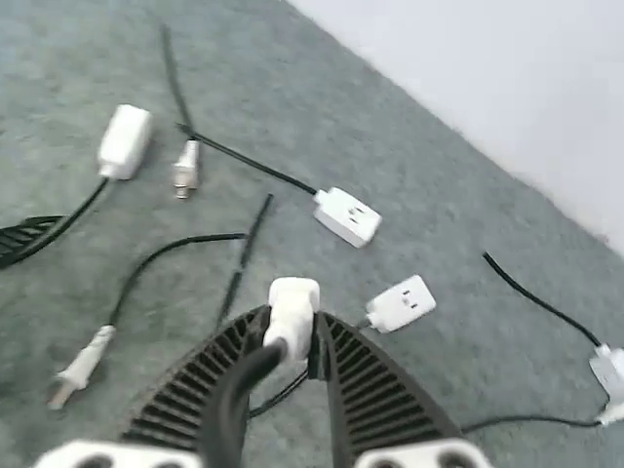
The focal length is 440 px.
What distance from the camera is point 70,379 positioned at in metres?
0.261

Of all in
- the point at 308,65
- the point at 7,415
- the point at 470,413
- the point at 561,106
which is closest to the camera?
the point at 7,415

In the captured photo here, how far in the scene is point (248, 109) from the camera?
1.307 feet

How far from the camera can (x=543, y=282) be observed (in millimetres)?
424

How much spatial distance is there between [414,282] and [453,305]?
0.173ft

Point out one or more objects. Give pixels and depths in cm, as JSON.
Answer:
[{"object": "white plug", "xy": [292, 301], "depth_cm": 13.2}]

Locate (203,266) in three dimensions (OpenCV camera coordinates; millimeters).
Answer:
(-88, 24, 328)

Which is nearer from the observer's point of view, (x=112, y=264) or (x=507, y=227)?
(x=112, y=264)

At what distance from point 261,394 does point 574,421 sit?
27.0 centimetres

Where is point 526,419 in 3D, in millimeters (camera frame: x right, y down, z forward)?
(168, 151, 361)

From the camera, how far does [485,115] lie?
445mm

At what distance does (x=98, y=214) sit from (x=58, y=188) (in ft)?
0.111

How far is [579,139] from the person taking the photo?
41.5cm

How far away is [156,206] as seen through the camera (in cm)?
33.5

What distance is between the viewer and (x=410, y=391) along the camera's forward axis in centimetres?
8.9

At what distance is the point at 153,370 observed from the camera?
291mm

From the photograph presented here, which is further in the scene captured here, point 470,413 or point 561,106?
point 561,106

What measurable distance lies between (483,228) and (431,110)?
0.456 ft
